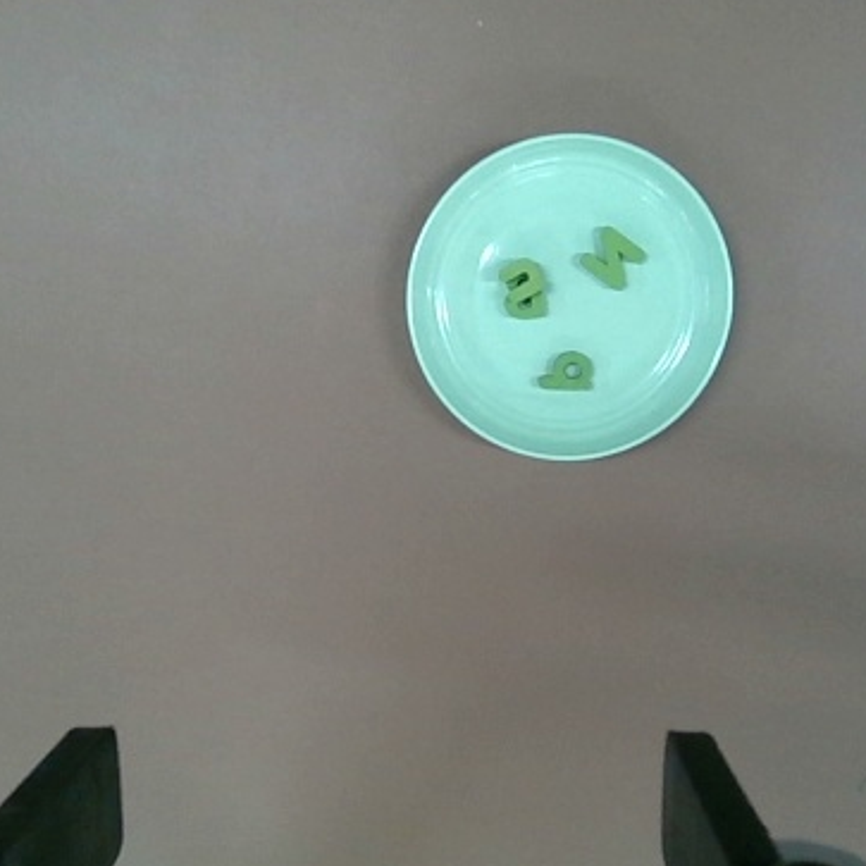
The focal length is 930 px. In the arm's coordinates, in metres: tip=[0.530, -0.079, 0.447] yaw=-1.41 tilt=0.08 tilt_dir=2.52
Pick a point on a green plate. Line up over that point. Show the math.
Green plate: pixel (514, 299)
Where the gripper would land: (471, 431)
Gap right in the picture ≈ 0.029 m
Gap up in the picture ≈ 0.085 m
Picture right, in the arm's axes = (cos(yaw), sin(yaw)) = (cos(-1.41), sin(-1.41)) = (0.160, -0.987)
Picture up, in the arm's axes = (-sin(yaw), cos(yaw)) = (0.987, 0.160)
Move = gap right · picture right + gap up · picture up = 0.029 · (0.160, -0.987) + 0.085 · (0.987, 0.160) = (0.089, -0.015) m
Goal = tip + move = (0.530, -0.079) + (0.089, -0.015) = (0.619, -0.094) m
Distance to move = √(0.089² + (-0.015)²) = 0.090 m
Lined up already (within 0.02 m)? 0.090 ≥ 0.02, so no
